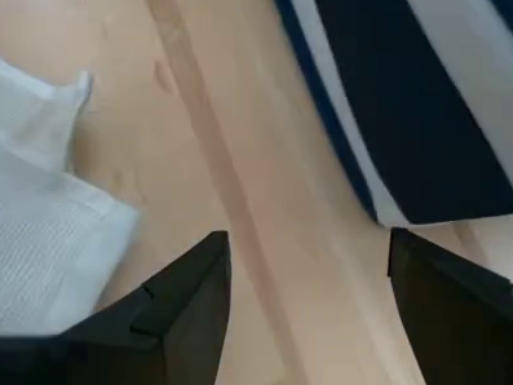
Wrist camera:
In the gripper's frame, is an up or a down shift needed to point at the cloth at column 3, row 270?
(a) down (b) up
a
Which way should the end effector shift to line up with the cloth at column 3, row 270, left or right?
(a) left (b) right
a
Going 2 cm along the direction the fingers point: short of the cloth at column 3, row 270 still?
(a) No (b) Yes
b
